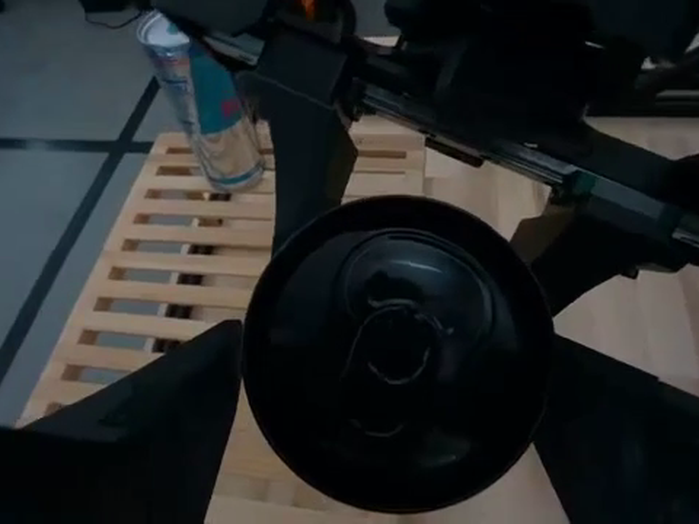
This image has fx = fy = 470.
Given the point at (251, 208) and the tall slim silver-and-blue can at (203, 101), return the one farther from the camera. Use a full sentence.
Between the point at (251, 208) and the tall slim silver-and-blue can at (203, 101), the one lying at greater depth is the point at (251, 208).
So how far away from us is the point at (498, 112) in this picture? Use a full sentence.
In this image, the depth of the point at (498, 112) is roughly 0.118 m.
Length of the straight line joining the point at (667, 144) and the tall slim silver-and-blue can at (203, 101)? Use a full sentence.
A straight line from the point at (667, 144) to the tall slim silver-and-blue can at (203, 101) would be 0.574 m long.
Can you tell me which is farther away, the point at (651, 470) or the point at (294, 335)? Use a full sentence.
Depth comparison of the point at (651, 470) and the point at (294, 335): the farther is the point at (294, 335).
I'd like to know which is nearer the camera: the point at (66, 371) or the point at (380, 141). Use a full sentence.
Measured from the camera, the closer of the point at (66, 371) and the point at (380, 141) is the point at (66, 371).
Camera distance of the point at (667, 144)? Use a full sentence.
Relative to the camera, the point at (667, 144) sits at a depth of 0.596 m.
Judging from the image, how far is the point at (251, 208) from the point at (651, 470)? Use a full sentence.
Between the point at (251, 208) and the point at (651, 470), the distance is 0.350 m.
